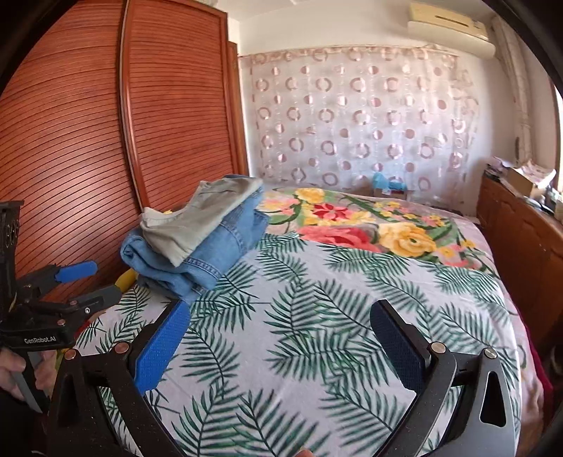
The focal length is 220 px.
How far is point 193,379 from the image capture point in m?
0.22

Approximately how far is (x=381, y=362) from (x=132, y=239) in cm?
38.7

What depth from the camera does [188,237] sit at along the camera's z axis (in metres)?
0.32

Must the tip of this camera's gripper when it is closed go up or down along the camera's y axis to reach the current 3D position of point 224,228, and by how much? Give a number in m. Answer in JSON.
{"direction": "up", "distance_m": 0.063}

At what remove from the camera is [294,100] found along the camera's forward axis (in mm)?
1813

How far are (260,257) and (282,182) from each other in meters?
2.02

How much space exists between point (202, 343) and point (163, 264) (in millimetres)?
131

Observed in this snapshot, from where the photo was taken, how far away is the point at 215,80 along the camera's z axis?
0.99 metres

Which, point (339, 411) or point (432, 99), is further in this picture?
point (432, 99)

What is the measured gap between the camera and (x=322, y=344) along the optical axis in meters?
0.26

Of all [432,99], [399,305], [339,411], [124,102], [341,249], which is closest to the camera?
[339,411]

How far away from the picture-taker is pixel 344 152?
1893 mm

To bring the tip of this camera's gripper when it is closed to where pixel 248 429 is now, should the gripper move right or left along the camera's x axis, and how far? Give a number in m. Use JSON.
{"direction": "left", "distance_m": 0.031}

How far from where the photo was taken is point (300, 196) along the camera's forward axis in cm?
142.0

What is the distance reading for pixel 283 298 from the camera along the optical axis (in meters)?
0.34

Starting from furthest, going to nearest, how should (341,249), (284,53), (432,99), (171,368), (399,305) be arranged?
(284,53) → (432,99) → (341,249) → (399,305) → (171,368)

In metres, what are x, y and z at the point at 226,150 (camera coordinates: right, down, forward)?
(-0.305, -0.554, 1.236)

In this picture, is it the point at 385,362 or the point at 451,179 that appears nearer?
the point at 385,362

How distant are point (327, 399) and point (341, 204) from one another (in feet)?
4.05

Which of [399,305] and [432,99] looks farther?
[432,99]

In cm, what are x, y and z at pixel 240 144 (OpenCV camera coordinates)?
(-24.0, -63.7, 133.1)

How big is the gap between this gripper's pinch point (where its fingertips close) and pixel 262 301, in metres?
0.22

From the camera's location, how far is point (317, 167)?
6.841 ft

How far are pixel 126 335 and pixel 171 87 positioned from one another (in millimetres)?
1015

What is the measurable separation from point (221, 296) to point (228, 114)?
3.951 ft

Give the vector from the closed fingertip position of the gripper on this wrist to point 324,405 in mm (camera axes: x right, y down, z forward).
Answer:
(49, 135, 60)

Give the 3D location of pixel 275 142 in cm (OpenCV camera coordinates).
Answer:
(-2.0, -104.2, 213.9)
